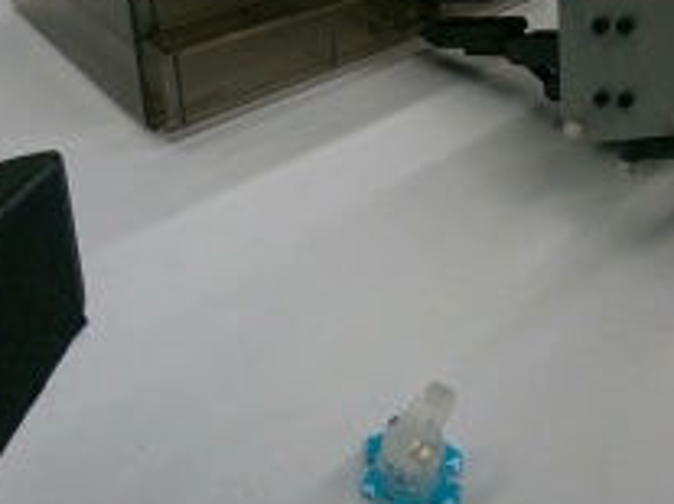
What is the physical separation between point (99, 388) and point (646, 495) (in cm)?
14.0

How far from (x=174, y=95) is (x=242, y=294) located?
0.311 feet

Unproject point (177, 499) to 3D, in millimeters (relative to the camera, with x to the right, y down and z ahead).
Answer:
(-37, 57, 168)

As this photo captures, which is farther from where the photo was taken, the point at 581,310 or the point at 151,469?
the point at 581,310

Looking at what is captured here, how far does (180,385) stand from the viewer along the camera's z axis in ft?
0.625

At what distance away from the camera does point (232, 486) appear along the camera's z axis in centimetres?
17.1

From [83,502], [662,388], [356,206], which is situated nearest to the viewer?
[83,502]

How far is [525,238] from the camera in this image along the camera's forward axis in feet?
0.785

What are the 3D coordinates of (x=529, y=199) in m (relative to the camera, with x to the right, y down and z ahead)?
(0.070, -0.019, 0.254)

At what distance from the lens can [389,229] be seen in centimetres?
24.0

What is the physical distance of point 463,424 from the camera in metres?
0.186

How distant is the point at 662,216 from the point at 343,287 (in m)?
0.122

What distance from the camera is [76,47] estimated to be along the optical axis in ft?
0.962

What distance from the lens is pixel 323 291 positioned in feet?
0.715

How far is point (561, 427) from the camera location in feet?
0.610

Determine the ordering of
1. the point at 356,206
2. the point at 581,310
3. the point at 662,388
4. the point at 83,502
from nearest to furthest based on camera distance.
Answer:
the point at 83,502
the point at 662,388
the point at 581,310
the point at 356,206

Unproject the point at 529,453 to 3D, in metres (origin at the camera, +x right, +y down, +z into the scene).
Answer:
(0.049, 0.051, 0.180)

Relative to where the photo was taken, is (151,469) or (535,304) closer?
(151,469)

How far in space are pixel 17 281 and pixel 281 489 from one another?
4.31 inches

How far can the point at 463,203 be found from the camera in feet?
0.824

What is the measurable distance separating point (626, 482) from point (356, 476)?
6.7 cm

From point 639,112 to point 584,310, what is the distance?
62 millimetres

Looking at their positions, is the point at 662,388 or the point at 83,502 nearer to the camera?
the point at 83,502
